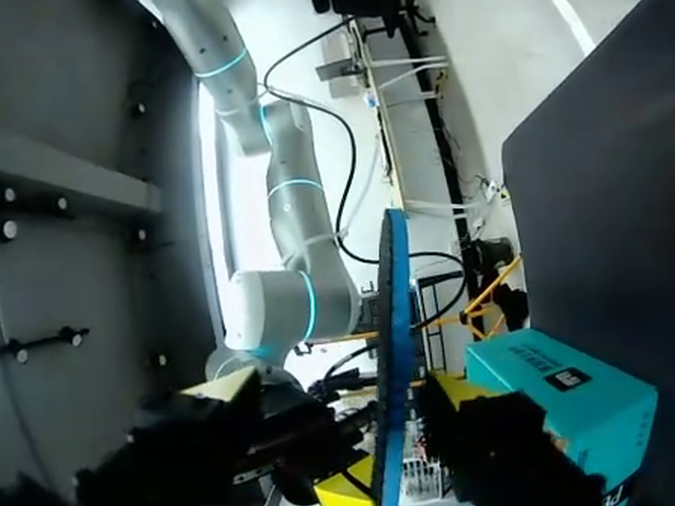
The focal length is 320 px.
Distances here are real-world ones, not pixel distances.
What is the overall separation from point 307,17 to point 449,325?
156.27 inches

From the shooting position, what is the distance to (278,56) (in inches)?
128.06

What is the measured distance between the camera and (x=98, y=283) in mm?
2261

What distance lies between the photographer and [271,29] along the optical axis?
328.2 centimetres

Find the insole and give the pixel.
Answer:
(390, 405)

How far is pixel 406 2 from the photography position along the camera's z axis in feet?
8.074

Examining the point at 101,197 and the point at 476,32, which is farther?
the point at 101,197

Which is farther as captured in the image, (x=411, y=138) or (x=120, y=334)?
(x=411, y=138)

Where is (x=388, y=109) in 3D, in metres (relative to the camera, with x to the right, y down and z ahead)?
(0.551, -1.546, 3.154)

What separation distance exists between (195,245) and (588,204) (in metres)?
3.246

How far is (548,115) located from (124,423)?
3.330 meters

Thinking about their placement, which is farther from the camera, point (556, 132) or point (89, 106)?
point (89, 106)

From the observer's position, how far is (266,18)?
329.7cm

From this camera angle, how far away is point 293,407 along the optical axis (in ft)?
0.800

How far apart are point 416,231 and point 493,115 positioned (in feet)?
4.602

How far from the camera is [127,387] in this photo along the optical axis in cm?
229.2

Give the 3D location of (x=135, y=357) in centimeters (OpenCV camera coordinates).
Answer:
(-197.9, 100.7, 253.1)

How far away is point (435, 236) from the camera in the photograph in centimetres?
302.7
